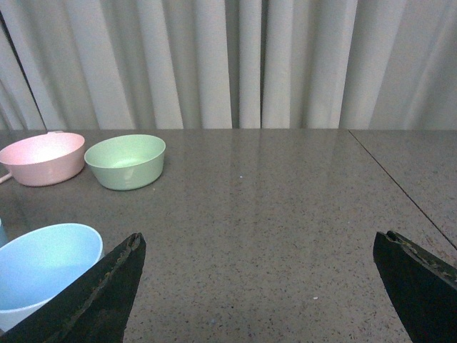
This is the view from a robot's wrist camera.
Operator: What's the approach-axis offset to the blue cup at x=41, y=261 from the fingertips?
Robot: 8.8 centimetres
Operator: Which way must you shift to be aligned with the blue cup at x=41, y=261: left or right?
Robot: left
